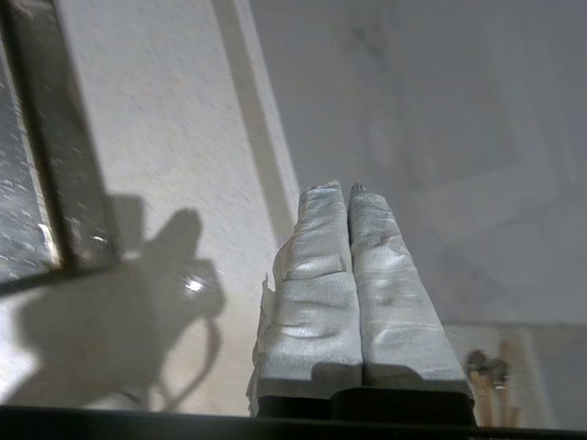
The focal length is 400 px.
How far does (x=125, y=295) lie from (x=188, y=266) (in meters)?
0.064

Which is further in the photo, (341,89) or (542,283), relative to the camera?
(341,89)

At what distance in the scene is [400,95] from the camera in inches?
12.39

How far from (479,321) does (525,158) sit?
12.3cm

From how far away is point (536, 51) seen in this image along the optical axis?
0.237 meters

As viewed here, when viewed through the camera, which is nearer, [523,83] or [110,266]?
[523,83]

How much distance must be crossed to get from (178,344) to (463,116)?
0.315 meters

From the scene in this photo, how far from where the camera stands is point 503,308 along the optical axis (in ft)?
0.912

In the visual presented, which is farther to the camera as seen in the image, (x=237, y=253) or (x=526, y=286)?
(x=237, y=253)

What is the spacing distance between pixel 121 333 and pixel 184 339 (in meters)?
0.058

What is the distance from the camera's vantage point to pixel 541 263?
253 millimetres

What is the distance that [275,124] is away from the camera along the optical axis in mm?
440

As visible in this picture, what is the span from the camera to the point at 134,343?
0.358 meters

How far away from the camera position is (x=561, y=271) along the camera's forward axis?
0.245m

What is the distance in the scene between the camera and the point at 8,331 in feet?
1.012

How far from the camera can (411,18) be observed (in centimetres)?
29.6

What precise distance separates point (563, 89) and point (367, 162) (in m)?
0.157

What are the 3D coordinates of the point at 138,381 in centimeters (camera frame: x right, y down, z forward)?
(-13.6, 14.2, 35.3)

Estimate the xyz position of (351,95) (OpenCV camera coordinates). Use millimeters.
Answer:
(51, -110, 354)

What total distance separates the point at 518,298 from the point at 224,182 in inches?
12.13

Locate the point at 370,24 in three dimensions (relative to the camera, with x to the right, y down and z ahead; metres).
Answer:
(0.063, -0.160, 0.325)
